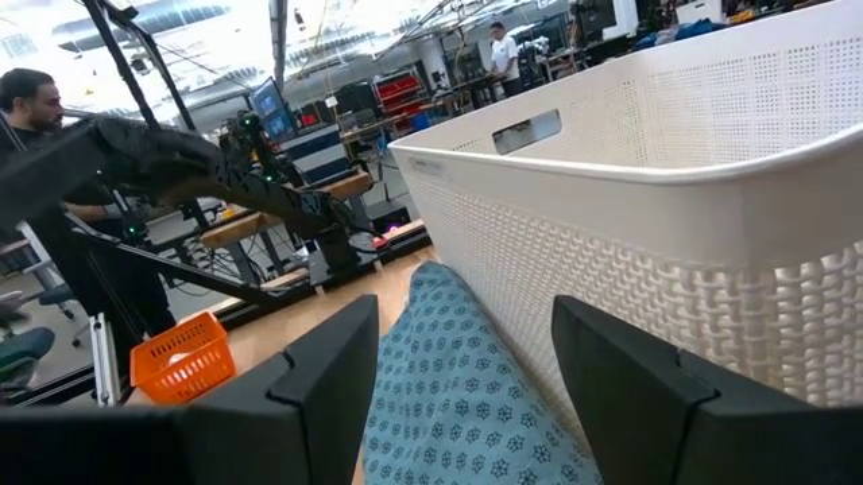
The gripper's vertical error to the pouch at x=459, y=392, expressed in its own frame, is 128 millimeters down.
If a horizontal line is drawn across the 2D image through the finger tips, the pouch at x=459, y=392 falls below it.
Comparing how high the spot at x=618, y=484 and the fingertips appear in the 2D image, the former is lower.
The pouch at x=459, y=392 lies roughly 178 millimeters from the fingertips.
